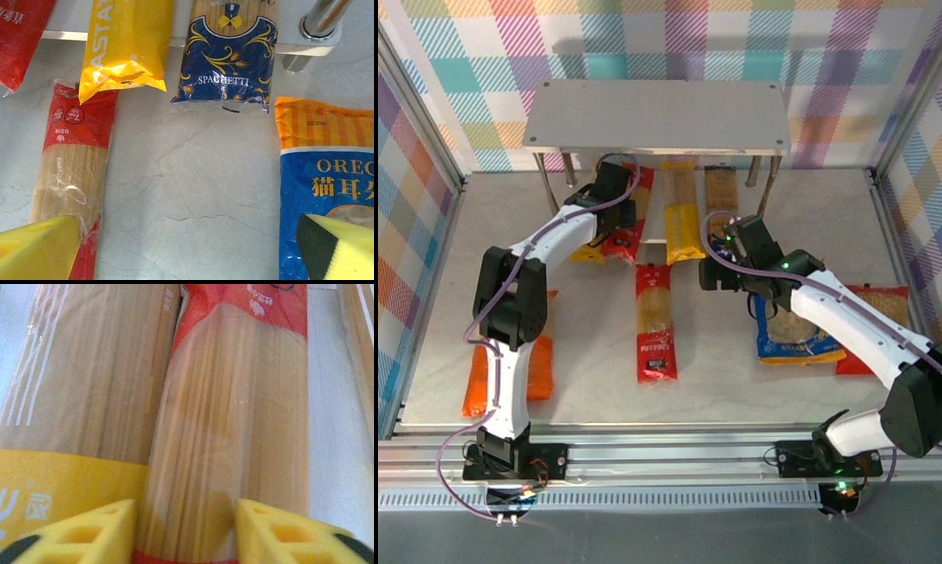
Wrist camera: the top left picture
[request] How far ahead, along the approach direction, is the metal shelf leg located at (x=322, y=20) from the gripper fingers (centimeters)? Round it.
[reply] 13cm
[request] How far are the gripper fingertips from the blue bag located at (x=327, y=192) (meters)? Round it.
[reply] 0.15m
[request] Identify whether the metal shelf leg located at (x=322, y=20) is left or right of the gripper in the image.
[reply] Right
